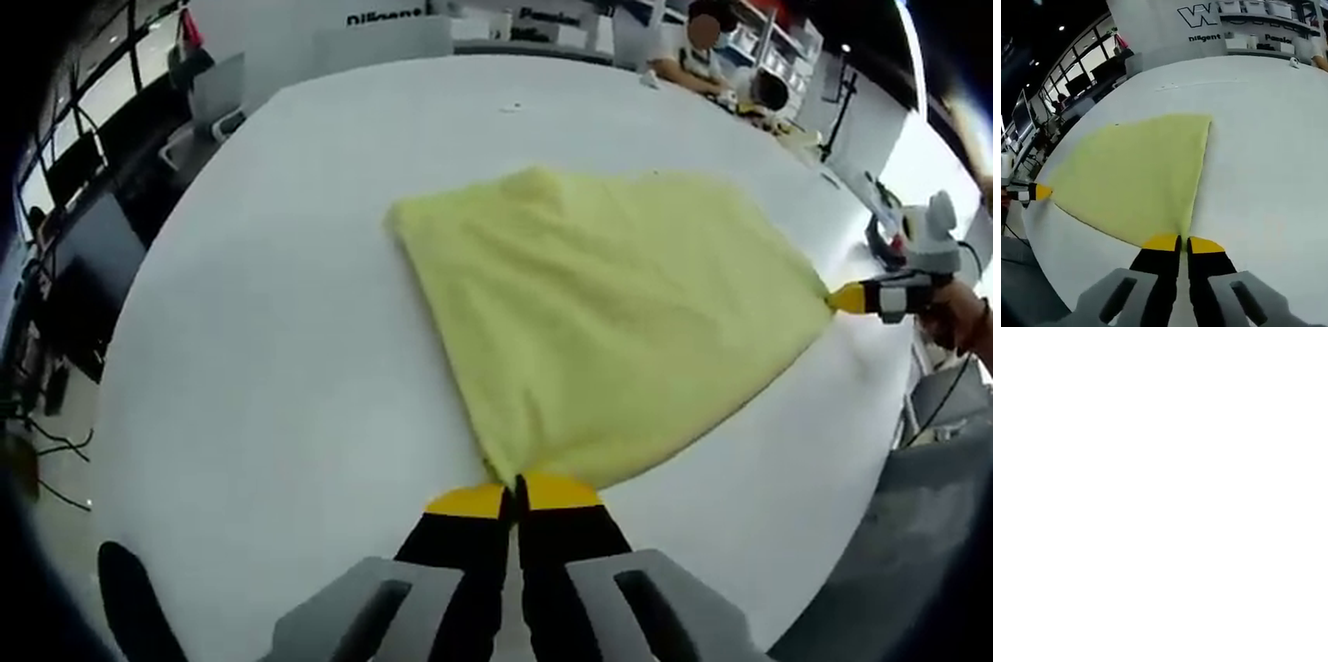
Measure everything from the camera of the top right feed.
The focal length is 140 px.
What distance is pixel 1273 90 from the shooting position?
23.9cm

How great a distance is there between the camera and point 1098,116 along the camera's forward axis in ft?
1.619

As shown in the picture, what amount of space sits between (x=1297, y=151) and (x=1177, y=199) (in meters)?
0.166

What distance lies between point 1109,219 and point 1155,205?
0.211 feet

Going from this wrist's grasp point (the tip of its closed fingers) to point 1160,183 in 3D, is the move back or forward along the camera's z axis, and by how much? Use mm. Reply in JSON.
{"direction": "forward", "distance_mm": 42}

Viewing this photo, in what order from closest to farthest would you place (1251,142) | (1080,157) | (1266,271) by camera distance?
(1266,271), (1251,142), (1080,157)

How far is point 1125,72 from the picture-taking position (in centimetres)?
221.4

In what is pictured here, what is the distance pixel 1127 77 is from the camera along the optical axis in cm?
198.7

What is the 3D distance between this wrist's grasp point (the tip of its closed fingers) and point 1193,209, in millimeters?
20

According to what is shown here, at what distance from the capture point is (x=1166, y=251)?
80 millimetres

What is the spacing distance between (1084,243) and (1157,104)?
13.13 inches

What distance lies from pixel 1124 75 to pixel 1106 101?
2012 millimetres

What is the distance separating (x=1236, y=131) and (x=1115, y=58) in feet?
11.862

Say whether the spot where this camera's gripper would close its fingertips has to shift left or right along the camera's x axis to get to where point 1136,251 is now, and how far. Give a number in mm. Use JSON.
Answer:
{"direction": "left", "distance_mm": 57}

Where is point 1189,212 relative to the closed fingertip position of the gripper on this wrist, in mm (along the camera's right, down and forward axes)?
(-2, -14, 7)

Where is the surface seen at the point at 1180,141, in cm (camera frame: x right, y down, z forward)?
(2.3, -3.2, 20.2)

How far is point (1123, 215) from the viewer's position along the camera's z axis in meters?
0.154

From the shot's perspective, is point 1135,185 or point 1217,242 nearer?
point 1217,242

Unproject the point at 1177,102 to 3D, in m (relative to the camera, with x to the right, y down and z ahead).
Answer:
(0.028, -0.142, 0.312)

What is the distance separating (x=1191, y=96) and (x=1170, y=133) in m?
0.154

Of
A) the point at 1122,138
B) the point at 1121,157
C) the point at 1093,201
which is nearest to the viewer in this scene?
the point at 1093,201

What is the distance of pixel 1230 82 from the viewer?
31.7cm

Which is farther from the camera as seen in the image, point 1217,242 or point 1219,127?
point 1219,127

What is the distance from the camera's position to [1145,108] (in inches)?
13.92

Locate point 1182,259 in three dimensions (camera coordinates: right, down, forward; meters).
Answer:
(0.014, 0.083, 0.104)

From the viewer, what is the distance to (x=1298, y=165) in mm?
115

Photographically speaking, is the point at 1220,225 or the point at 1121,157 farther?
the point at 1121,157
